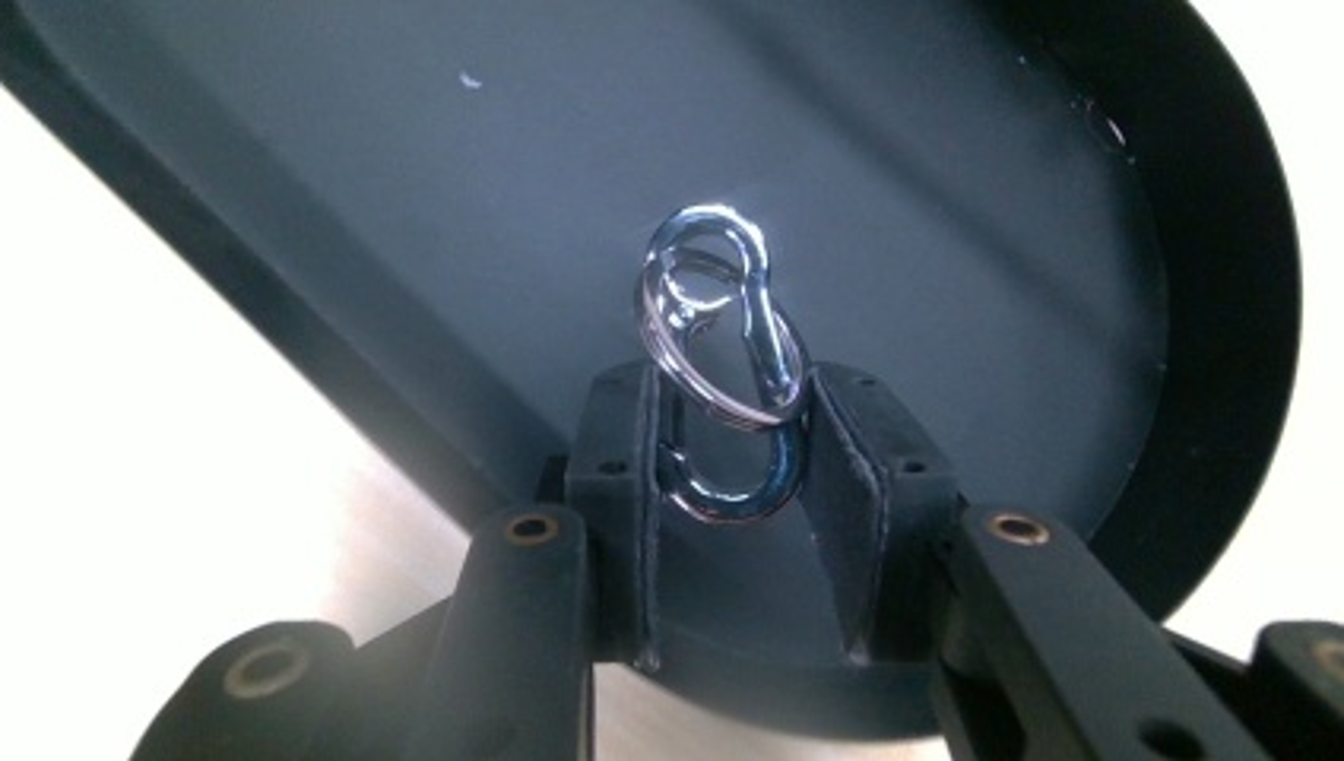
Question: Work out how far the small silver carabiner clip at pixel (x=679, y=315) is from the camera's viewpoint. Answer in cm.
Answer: 12.2 centimeters from the camera.

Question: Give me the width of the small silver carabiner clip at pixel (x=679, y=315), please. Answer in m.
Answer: I'd estimate 0.022 meters.

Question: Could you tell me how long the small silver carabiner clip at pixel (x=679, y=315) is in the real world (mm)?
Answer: Somewhere around 55 millimeters.

